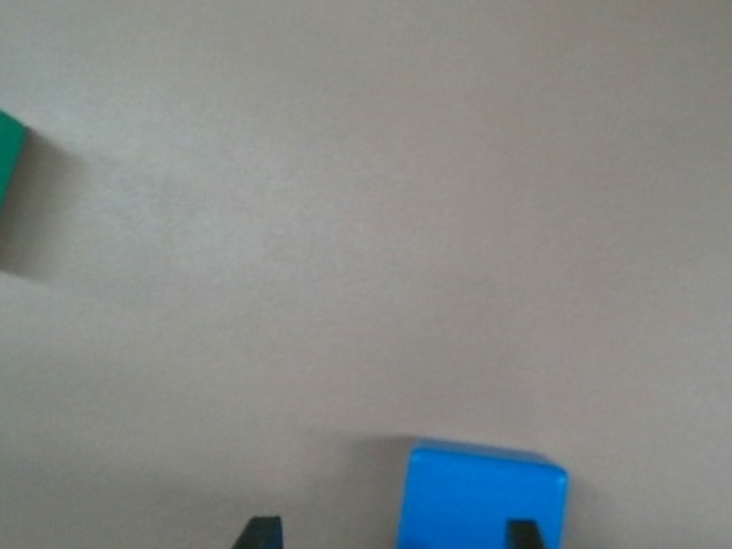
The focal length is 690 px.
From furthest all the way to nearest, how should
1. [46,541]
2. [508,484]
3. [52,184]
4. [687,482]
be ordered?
[52,184] > [46,541] > [687,482] > [508,484]

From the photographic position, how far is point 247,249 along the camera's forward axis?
270 millimetres

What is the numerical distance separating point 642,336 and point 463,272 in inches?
2.88

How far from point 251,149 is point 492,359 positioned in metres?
0.12

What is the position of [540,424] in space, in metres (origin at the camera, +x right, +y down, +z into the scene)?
(0.066, 0.056, 0.249)

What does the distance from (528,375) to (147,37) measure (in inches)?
7.92

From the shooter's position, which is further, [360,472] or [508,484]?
[360,472]

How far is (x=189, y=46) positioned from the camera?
286 mm

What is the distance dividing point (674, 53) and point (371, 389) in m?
0.18

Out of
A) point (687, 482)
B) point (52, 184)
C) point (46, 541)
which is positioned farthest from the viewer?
point (52, 184)

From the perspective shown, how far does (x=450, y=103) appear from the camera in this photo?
0.892 feet

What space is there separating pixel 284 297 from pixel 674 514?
168mm

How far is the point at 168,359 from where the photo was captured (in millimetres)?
267

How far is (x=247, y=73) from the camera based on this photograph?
0.924 feet

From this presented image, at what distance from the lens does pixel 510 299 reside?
0.844 ft

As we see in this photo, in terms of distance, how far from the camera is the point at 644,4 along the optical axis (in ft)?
0.89

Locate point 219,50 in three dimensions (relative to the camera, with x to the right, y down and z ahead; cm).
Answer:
(-5.7, -8.9, 28.4)

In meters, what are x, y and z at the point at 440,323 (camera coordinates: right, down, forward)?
(0.029, 0.019, 0.258)

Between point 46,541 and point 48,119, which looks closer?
point 46,541

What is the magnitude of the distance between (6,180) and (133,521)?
14.0 centimetres

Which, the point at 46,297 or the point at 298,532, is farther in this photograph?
the point at 46,297

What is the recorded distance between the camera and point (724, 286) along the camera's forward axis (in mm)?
250

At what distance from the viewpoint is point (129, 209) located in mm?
277
